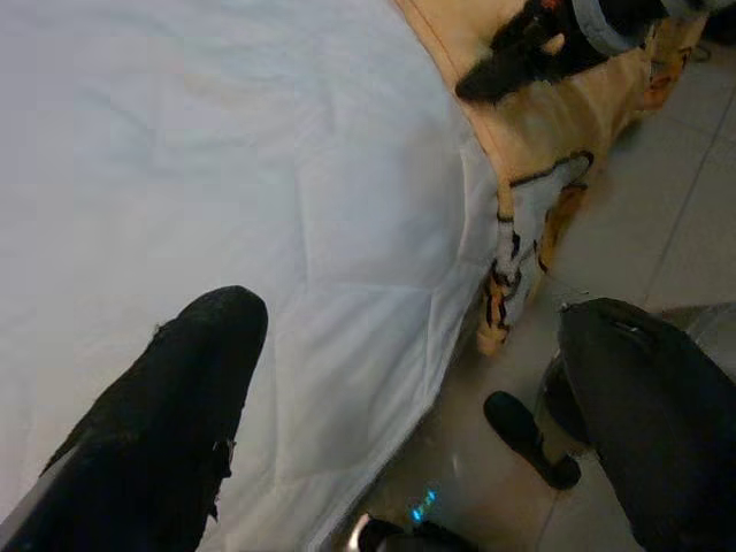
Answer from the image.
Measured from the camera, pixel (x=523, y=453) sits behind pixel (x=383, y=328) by fifty centimetres.
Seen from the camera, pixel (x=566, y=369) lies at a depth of ten centimetres.
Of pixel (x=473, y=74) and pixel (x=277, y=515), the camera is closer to pixel (x=277, y=515).
